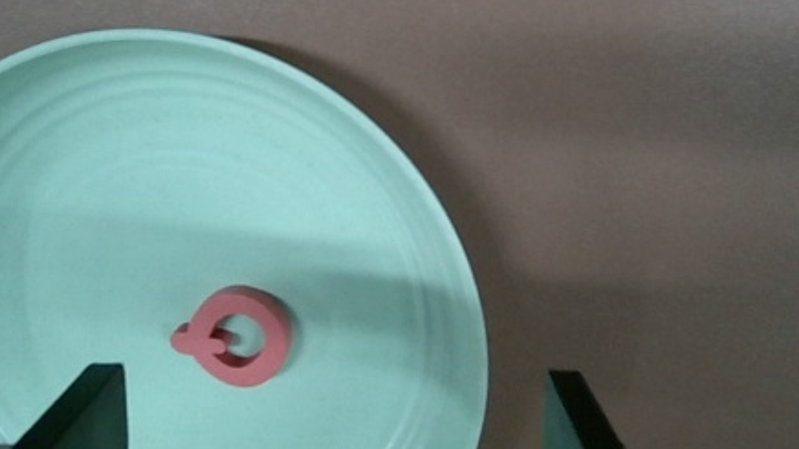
how far to strafe and how far to raise or lower to aim at the mint green plate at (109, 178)
Measure in centimeters. Positive means right and down.
Answer:
[-7.9, -4.2]
Robot self-check: advance 10 centimetres in gripper direction; still short of the mint green plate? Write 1 for yes and 0 for no.
Answer:
0
